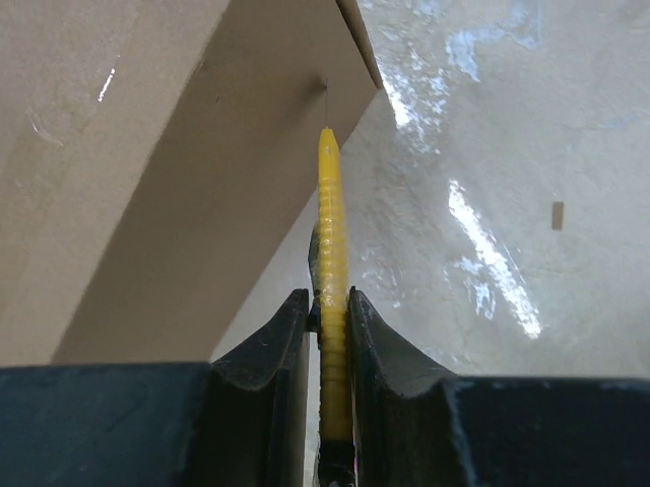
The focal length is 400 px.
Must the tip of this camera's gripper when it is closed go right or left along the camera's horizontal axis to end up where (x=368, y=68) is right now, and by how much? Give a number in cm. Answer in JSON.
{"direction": "right", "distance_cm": 2.0}

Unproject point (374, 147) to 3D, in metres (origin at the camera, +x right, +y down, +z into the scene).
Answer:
(0.028, -0.069, 0.269)

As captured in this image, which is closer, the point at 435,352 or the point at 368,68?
the point at 368,68

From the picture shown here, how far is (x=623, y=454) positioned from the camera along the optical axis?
0.099 feet

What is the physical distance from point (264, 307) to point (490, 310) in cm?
16.2

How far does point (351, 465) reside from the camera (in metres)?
0.103

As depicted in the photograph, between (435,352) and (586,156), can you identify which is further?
(435,352)

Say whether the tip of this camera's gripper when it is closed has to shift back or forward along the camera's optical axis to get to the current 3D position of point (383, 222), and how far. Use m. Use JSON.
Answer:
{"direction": "forward", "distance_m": 0.126}

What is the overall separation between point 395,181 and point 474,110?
0.217 ft

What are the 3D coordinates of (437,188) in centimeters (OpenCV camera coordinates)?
(6.9, -4.1, 26.4)

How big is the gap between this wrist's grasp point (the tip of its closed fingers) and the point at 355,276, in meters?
0.137

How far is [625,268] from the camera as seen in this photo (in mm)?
247

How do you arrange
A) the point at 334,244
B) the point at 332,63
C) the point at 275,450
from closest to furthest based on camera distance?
the point at 275,450 → the point at 334,244 → the point at 332,63

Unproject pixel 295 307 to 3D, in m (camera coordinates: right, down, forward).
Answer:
(-0.011, 0.018, 0.121)

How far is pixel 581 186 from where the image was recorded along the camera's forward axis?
24.5 centimetres

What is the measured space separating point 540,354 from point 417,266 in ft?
0.330

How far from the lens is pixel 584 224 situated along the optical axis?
248 millimetres

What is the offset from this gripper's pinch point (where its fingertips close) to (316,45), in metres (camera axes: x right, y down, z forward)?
(-0.005, -0.095, 0.001)

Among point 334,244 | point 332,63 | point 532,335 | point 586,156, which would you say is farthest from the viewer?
point 532,335

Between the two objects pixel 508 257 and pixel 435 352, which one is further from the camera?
pixel 435 352

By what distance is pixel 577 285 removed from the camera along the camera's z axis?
254mm

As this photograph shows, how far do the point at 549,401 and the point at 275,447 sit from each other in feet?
0.138

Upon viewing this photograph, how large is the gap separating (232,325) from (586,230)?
257 mm

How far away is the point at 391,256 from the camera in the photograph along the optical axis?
27.7 centimetres

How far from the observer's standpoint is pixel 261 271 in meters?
0.296

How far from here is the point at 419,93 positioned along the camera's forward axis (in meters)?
0.258

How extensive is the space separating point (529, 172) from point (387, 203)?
0.091 meters
